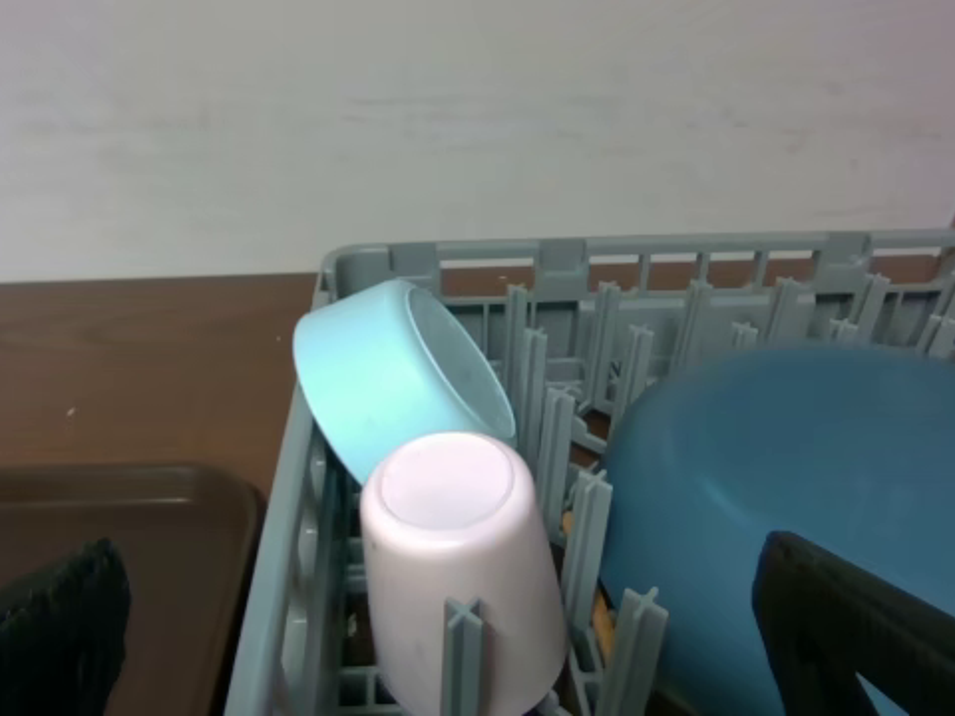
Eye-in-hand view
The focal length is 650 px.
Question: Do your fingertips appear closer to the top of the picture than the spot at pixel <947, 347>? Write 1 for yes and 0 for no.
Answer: 0

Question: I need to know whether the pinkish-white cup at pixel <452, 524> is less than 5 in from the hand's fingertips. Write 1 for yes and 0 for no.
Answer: 1

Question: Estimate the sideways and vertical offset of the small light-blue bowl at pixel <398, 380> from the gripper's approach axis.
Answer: 0.4 in to the left, then 1.6 in down

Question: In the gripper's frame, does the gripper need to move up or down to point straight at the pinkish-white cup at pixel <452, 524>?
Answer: down

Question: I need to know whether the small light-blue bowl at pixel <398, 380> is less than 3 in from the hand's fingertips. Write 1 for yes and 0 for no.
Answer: 0

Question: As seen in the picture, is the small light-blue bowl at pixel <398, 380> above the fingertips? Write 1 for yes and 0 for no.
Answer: 1

